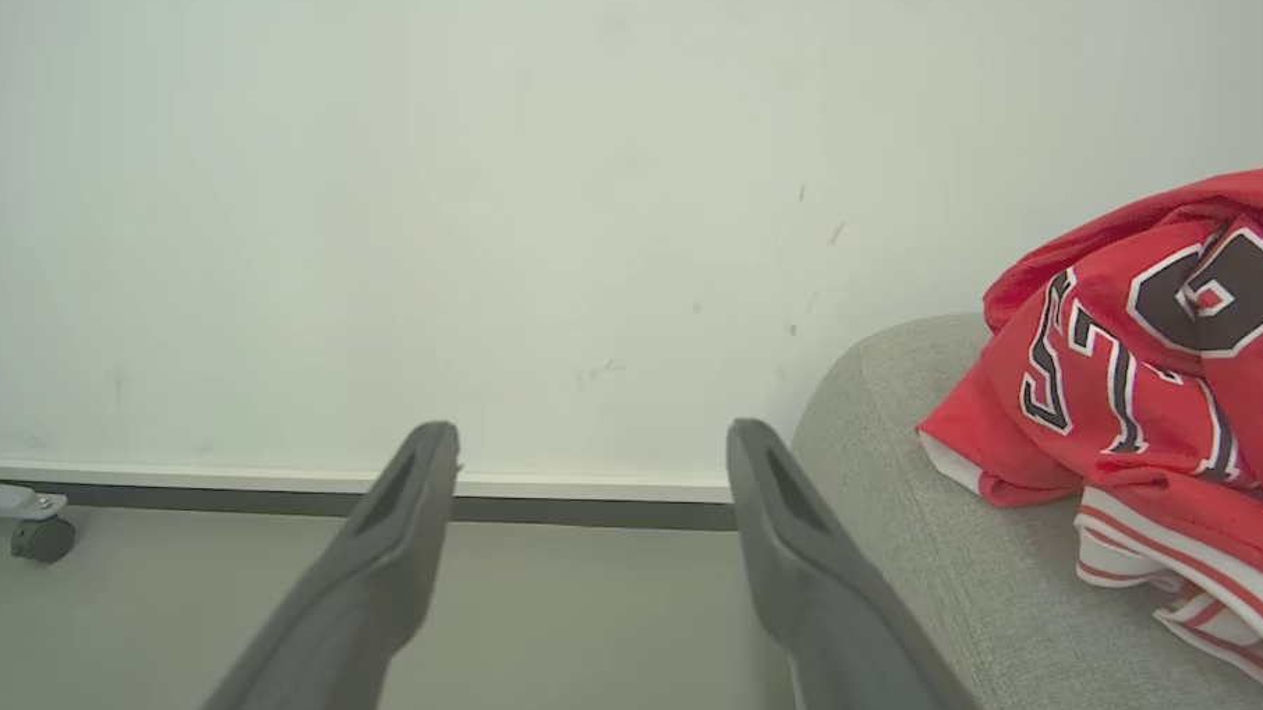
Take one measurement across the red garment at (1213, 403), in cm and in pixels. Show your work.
Physical size ≈ 16.7 cm
Edge pixels: (1213, 179), (1213, 653)
Size in the image = 653 - 179 = 474 px
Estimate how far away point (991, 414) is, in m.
0.306
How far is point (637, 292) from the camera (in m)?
0.640
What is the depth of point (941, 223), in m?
0.573
